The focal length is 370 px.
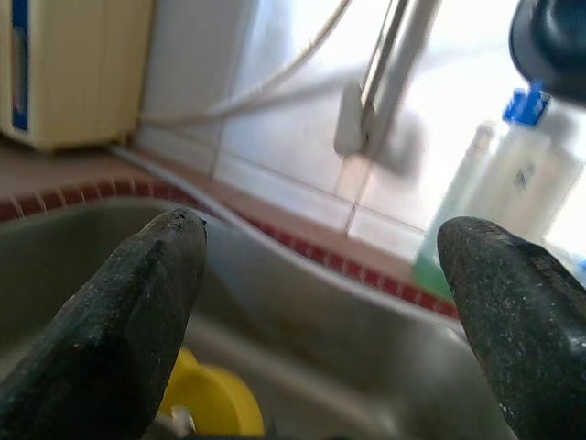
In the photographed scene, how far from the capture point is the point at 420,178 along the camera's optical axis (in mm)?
408

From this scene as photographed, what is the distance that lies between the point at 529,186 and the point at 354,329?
0.21 metres

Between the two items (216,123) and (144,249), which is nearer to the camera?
(144,249)

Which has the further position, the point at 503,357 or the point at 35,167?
the point at 35,167

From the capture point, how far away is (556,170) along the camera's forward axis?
365 mm

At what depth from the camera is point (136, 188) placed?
39.6cm

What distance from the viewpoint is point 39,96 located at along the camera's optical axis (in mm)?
335

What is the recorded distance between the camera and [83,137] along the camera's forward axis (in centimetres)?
38.7

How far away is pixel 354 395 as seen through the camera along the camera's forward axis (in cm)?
37.2

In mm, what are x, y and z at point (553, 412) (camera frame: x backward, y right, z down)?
(-60, 43, 33)

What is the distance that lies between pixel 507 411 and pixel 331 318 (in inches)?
11.86

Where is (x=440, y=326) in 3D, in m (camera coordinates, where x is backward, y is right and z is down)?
(-0.326, 0.135, 0.102)

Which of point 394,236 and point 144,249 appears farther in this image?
point 394,236

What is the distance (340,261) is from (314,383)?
0.432 ft

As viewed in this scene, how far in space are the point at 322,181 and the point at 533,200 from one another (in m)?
0.23

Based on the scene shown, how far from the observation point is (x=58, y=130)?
0.36 m

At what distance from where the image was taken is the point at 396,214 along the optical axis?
42.4 cm
